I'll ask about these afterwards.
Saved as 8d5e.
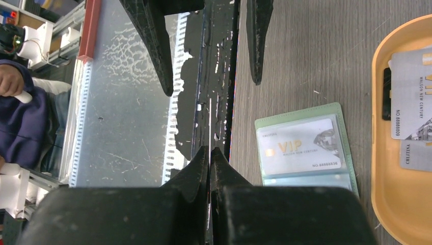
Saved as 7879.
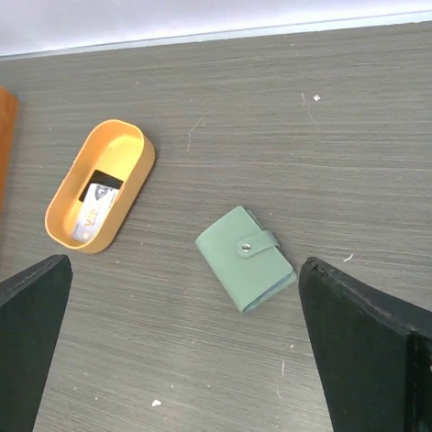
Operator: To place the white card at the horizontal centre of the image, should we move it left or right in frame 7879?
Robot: right
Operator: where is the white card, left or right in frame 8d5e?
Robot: right
